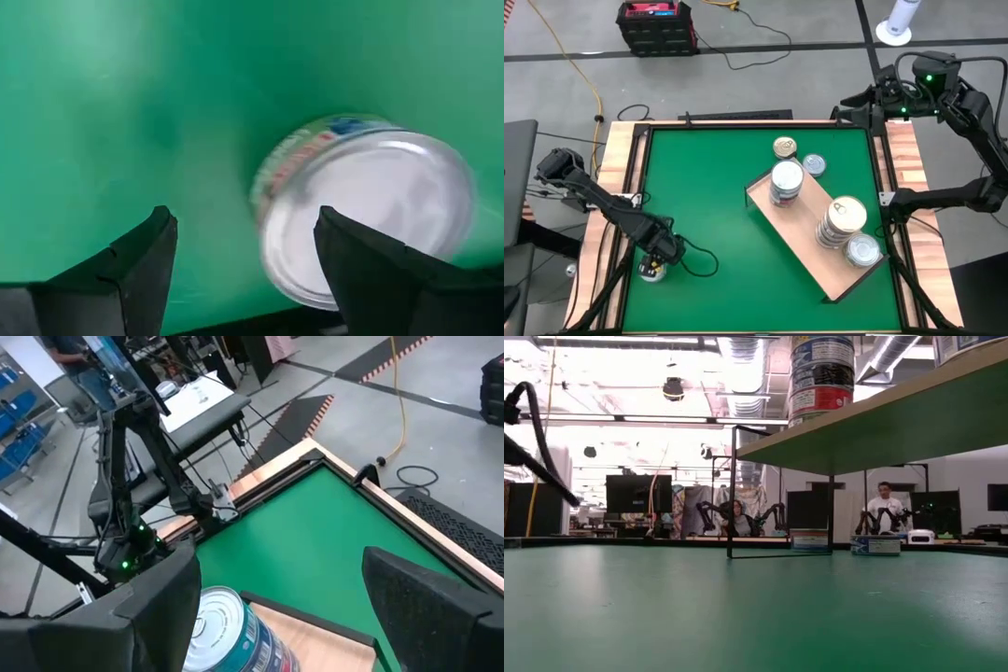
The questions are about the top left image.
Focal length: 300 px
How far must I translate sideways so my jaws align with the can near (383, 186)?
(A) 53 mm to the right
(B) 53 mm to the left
A
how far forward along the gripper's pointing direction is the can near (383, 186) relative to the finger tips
9 mm
